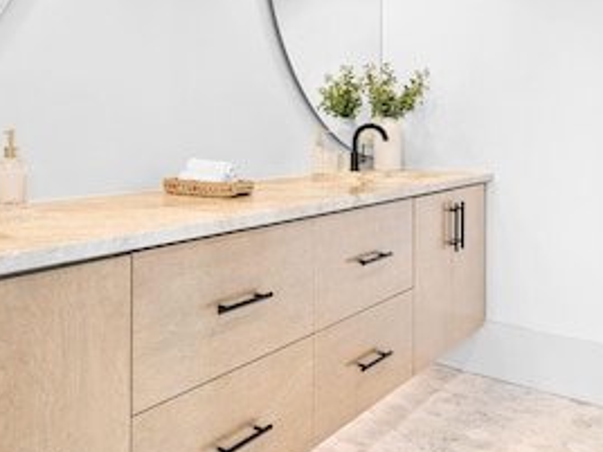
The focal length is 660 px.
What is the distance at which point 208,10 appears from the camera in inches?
81.8

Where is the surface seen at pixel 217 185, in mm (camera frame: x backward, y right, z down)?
(-1716, -226, -111)

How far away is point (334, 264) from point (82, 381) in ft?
2.69

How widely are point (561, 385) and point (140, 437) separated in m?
2.06

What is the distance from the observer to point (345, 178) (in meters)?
2.43

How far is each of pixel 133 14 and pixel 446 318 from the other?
153 centimetres

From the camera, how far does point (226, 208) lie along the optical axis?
155cm

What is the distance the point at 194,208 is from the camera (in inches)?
60.9

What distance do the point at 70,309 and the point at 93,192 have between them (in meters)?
0.76

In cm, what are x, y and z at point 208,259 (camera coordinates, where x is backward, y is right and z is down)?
(-135, -19, 6)

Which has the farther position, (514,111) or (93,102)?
(514,111)

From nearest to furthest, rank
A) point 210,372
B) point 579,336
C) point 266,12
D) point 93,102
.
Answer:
1. point 210,372
2. point 93,102
3. point 266,12
4. point 579,336

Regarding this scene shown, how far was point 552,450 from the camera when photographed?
2367mm

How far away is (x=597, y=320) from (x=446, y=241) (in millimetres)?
716

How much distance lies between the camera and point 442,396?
2783 millimetres

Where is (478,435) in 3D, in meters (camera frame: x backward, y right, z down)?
(-2.45, 0.59, 0.69)

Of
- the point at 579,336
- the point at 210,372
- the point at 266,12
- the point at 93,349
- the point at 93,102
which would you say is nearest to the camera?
the point at 93,349

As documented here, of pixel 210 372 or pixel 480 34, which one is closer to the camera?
pixel 210 372

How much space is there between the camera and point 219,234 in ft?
4.53

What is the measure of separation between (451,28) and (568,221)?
927 mm

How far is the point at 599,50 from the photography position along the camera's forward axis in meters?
2.58

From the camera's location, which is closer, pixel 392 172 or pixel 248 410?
pixel 248 410

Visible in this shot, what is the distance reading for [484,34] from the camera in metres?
2.80
